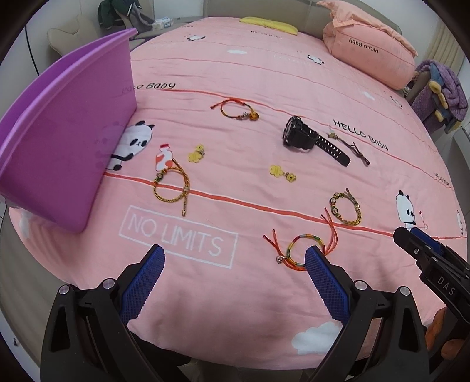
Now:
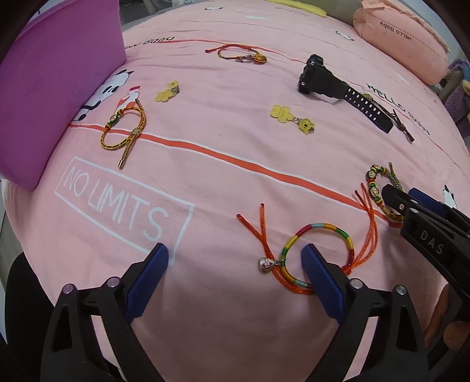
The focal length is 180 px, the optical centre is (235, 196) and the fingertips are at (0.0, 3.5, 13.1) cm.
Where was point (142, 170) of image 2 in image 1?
[200, 216]
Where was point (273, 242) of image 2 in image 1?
[281, 246]
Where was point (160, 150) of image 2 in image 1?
[207, 202]
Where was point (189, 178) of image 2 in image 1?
[232, 219]
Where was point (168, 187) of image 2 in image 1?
[220, 225]
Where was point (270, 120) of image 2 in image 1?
[270, 176]
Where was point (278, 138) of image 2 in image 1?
[276, 188]
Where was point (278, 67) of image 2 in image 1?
[267, 121]
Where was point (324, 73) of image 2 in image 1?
[302, 134]
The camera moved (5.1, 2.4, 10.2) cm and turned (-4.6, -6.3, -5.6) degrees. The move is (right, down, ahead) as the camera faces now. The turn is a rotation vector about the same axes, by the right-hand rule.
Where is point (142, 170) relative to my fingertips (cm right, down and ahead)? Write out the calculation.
Same point in image 1: (200, 216)
Lens distortion: too large to triangulate
Depth: about 12.6 cm
Right of the camera: about -7.2 cm
Down from the camera: about -2.0 cm
From the fingertips = (right, down, depth) - fingertips = (-7.2, -2.0, 12.6) - (0.0, 3.5, 13.1) = (-7.2, -5.5, -0.5) cm
Would closing now pinch that exact spot? no
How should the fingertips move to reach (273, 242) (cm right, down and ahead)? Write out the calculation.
Same point in image 1: (281, 246)
Lens distortion: too large to triangulate
Depth: about 10.7 cm
Right of the camera = (x - centre x) * depth / focal length = (273 - 235) * 10.7 / 180 = 2.3 cm
Down from the camera = (y - centre y) * depth / focal length = (242 - 196) * 10.7 / 180 = 2.7 cm
From the fingertips = (right, down, depth) - fingertips = (2.3, 2.7, 10.7) - (0.0, 3.5, 13.1) = (2.3, -0.8, -2.4) cm
Would closing now pinch that exact spot? maybe
